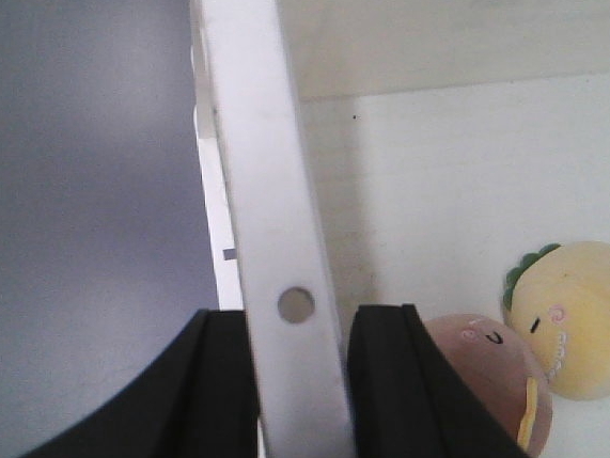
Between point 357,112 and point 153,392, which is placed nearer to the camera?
point 153,392

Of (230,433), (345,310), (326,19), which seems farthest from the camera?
(345,310)

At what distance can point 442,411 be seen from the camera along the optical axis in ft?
0.259

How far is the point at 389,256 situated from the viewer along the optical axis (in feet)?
1.098

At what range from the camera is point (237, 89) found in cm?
9.3

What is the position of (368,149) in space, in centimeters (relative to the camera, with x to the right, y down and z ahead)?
(4.2, -5.2, 34.5)

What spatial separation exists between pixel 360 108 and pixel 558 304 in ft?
0.554

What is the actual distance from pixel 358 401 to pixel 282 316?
0.019m

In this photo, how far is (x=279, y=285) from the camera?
0.285 ft

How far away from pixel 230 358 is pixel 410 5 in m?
0.201

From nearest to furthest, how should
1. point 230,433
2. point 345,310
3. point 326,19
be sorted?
point 230,433 → point 326,19 → point 345,310

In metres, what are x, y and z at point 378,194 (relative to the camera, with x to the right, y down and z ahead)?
(0.048, -0.022, 0.342)

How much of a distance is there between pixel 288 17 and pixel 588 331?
226mm

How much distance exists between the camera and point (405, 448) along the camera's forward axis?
71 millimetres

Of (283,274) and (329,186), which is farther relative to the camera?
(329,186)

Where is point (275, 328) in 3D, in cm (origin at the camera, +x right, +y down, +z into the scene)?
(-0.5, 1.6, 8.6)

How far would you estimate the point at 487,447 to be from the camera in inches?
2.82

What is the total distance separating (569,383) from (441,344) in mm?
89

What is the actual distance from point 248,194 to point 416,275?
0.253 meters

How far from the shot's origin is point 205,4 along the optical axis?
0.307ft

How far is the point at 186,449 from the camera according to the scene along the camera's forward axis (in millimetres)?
76

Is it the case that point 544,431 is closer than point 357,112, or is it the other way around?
point 544,431

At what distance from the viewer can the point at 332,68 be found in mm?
296
